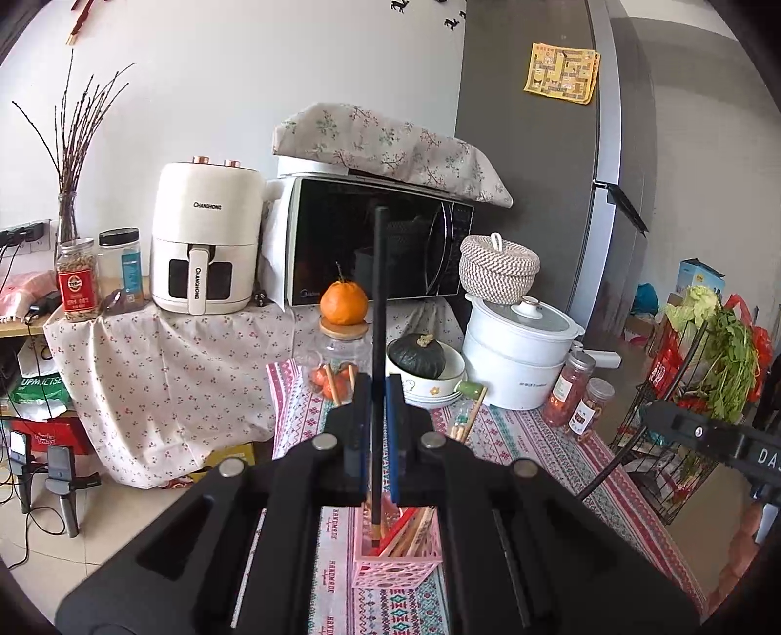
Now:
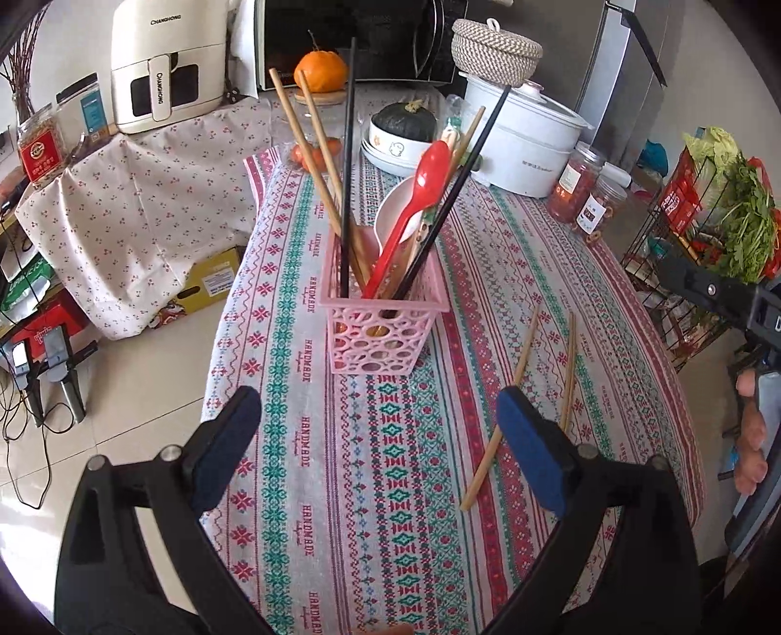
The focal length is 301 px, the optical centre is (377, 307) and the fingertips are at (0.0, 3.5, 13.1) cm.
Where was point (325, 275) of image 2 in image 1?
[357, 536]
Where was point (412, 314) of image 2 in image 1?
[421, 563]
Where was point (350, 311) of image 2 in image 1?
[375, 562]
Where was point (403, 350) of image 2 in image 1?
[413, 577]
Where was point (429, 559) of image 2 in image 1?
out of view
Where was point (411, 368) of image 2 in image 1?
[417, 585]
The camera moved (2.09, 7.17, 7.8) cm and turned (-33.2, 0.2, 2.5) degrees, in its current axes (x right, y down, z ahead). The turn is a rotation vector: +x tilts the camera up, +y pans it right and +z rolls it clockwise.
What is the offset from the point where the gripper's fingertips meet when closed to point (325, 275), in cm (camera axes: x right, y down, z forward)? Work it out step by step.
Match in image 1: (357, 536)
Lens distortion: too large to triangulate
Depth ≈ 18.0 cm
Right of the camera = (x - centre x) × depth / focal length = (325 - 377) × 18.0 / 301 = -3.1 cm
Down from the camera = (y - centre y) × depth / focal length = (275 - 307) × 18.0 / 301 = -1.9 cm
From the fingertips = (right, down, depth) - fingertips = (-3.1, -1.9, 18.0) - (0.0, 3.5, 13.1) = (-3.1, -5.4, 4.9) cm
Between the fingers? no
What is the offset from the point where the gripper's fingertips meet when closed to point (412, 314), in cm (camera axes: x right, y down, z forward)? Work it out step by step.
Match in image 1: (421, 563)
Lens distortion: too large to triangulate
Depth ≈ 18.5 cm
Right of the camera = (x - centre x) × depth / focal length = (412 - 377) × 18.5 / 301 = 2.2 cm
Down from the camera = (y - centre y) × depth / focal length = (314 - 307) × 18.5 / 301 = 0.4 cm
From the fingertips = (right, down, depth) - fingertips = (2.2, 0.4, 18.5) - (0.0, 3.5, 13.1) = (2.2, -3.1, 5.4) cm
Between the fingers? no
